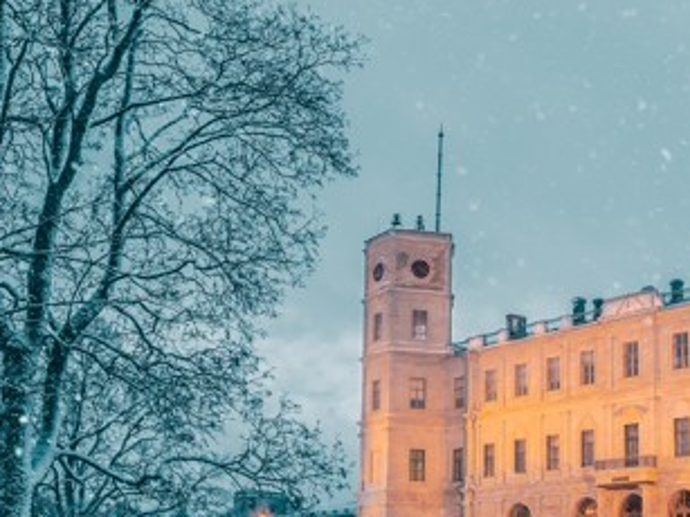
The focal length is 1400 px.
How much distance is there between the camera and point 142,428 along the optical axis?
1477 centimetres

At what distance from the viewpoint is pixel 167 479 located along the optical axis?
1479cm

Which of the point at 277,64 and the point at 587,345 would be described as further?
the point at 587,345

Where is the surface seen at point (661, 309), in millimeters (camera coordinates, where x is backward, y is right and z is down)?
(-62483, 14200, 2269)

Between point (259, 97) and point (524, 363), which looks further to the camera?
point (524, 363)

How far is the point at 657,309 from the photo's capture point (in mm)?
62683

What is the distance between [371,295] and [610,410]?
16.5 metres

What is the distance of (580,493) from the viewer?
65.5 m

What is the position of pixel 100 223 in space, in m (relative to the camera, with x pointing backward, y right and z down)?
(-14.26, -2.45, -0.36)

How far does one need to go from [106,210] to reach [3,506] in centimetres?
318

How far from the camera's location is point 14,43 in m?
14.0

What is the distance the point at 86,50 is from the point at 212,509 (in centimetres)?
489

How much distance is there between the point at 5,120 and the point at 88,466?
4333 millimetres

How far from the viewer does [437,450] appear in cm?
7496

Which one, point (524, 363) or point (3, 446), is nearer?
point (3, 446)

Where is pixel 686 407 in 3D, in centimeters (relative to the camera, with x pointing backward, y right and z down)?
(-6057, 1477, 645)

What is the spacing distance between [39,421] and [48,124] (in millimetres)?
2992

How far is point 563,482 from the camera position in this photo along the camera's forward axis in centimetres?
6635

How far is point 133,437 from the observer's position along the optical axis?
15084mm

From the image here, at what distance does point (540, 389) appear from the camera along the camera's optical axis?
227 feet

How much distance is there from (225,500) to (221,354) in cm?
193
